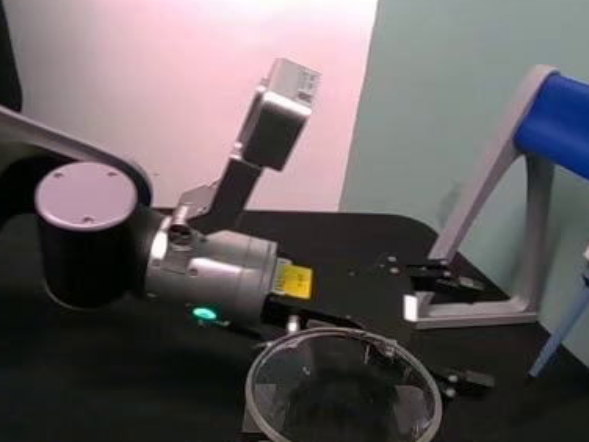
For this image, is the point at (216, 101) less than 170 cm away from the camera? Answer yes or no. Yes.
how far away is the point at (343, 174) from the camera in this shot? I'd say 119.6 cm.
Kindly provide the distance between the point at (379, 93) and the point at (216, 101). 28.2 cm or so.
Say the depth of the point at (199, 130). That's 109.1 cm.
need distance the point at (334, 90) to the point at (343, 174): It comes to 17.0 cm.
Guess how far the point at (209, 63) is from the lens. The point at (209, 63) sits about 104.1 cm away.
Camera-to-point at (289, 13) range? Estimated at 103.3 cm.
